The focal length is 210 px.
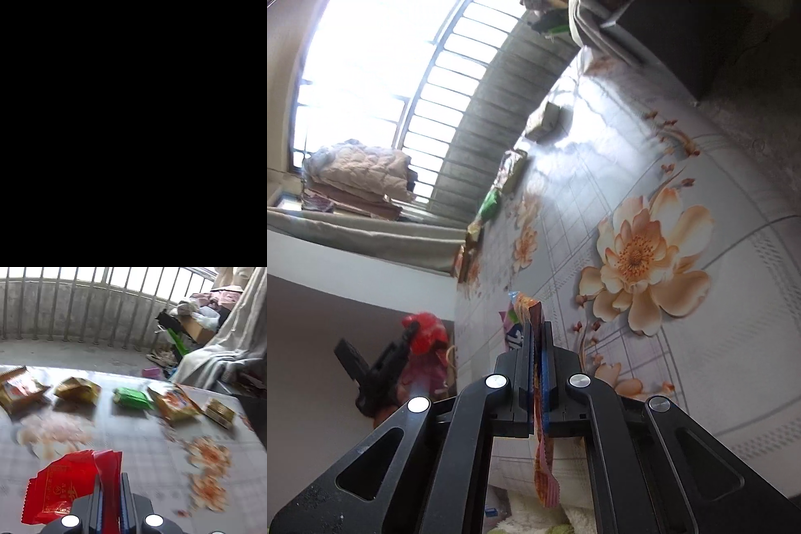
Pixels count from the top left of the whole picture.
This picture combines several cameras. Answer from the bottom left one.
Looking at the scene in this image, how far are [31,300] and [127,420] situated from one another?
1.91 metres

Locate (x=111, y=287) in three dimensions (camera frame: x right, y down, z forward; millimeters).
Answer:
(-181, -1125, 1840)

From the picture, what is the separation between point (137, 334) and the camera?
2164 millimetres

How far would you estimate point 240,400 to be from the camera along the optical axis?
94.0 centimetres

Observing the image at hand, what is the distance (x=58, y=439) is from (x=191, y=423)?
0.29 m

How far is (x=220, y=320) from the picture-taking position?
1.31m

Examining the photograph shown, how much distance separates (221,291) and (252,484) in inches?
62.58

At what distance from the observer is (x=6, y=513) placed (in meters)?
0.19

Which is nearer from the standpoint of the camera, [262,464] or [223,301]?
[262,464]

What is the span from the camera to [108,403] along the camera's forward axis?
0.44 metres

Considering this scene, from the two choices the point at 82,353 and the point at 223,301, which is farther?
the point at 82,353

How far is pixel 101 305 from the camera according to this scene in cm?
191.7

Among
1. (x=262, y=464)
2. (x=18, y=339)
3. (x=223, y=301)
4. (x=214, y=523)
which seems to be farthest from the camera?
(x=18, y=339)

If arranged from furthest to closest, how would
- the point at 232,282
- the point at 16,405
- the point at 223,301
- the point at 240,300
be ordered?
the point at 232,282 → the point at 223,301 → the point at 240,300 → the point at 16,405

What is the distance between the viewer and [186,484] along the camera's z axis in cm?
31.0

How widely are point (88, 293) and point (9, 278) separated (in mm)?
803

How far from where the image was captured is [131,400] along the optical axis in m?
0.43

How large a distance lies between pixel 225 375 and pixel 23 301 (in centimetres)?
185.6

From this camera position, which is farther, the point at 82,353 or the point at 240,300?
the point at 82,353

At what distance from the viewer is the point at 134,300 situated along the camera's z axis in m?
1.96

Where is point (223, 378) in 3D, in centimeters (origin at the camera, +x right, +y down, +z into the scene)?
(45.8, -12.1, 98.6)

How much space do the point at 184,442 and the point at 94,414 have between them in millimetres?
186

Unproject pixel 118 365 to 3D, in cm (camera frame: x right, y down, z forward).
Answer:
(-12.7, -30.4, 180.8)
